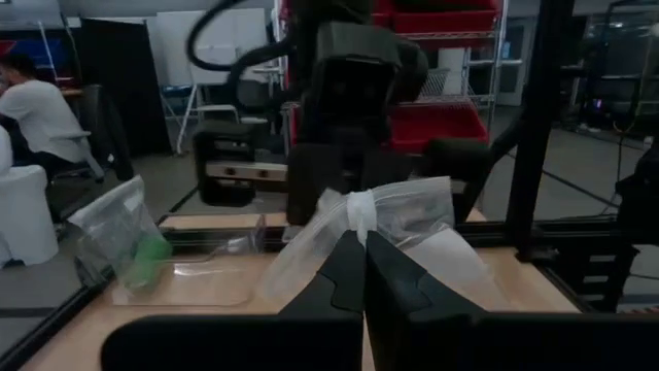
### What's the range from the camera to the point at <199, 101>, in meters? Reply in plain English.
Relative to the camera, the point at <199, 101> sits at a depth of 4.627m.

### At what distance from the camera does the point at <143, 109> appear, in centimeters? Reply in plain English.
The point at <143, 109> has a depth from the camera of 406.2cm.

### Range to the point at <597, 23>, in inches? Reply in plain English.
The point at <597, 23> sits 190.4in from the camera.

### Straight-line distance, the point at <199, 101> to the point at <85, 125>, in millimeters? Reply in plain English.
The distance separating the point at <199, 101> and the point at <85, 125> is roughly 2183mm.

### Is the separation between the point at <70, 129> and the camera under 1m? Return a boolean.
False

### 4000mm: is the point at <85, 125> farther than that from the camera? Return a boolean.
False

